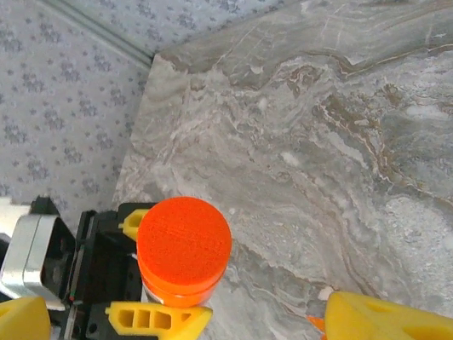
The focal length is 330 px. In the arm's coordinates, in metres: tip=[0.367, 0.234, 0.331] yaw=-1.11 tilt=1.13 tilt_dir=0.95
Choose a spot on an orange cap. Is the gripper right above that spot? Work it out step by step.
Orange cap: pixel (183, 235)
Spot straight below the gripper: (445, 337)
Error right in the picture ≈ -0.051 m
Error up in the picture ≈ 0.046 m
Picture right, in the arm's axes = (cos(yaw), sin(yaw)) = (cos(-1.11), sin(-1.11)) = (0.445, -0.896)
Picture up, in the arm's axes = (-sin(yaw), cos(yaw)) = (0.896, 0.445)
Move = error right · picture right + error up · picture up = -0.051 · (0.445, -0.896) + 0.046 · (0.896, 0.445) = (0.019, 0.066) m
Target = tip + move = (0.367, 0.234) + (0.019, 0.066) = (0.386, 0.300) m
Distance to move = √(0.019² + 0.066²) = 0.069 m
Lined up (within 0.02 m)? 0.069 ≥ 0.02, so no
